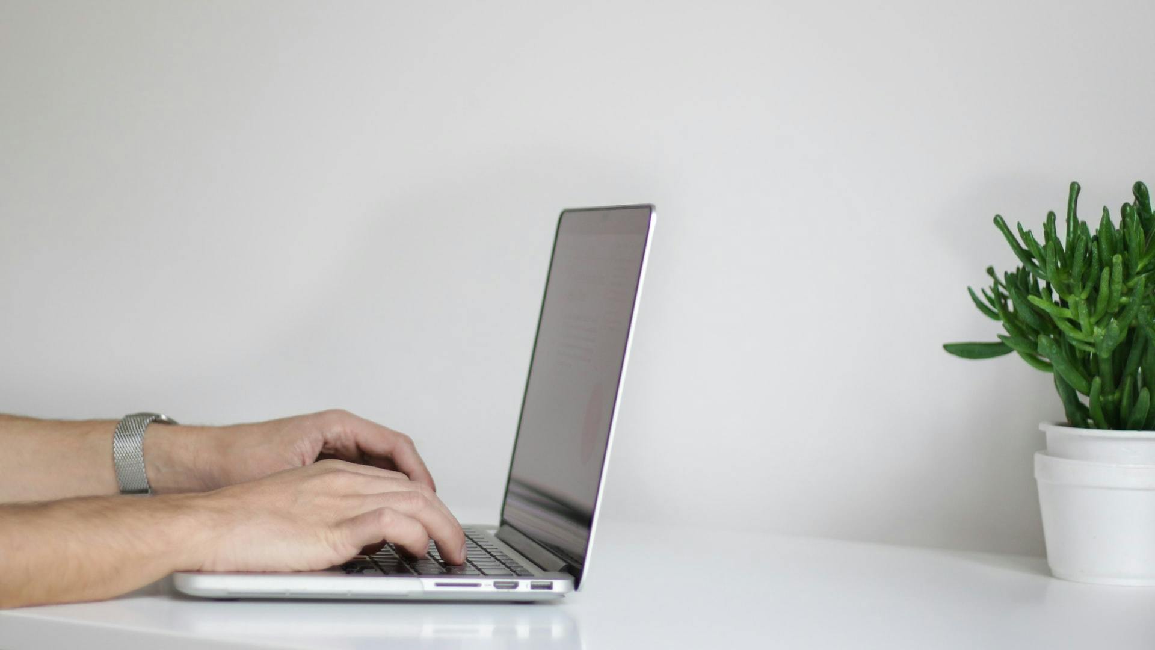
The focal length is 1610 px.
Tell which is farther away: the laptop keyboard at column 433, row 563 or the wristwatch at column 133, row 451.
Of the laptop keyboard at column 433, row 563 and the wristwatch at column 133, row 451, the one farther from the camera is the wristwatch.

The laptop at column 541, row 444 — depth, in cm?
The z-distance from the camera to the laptop at column 541, row 444 is 98.0 centimetres.

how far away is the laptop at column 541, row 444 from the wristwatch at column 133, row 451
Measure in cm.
The distance separating the wristwatch at column 133, row 451 and the laptop at column 541, row 444 is roughly 28.1 centimetres.

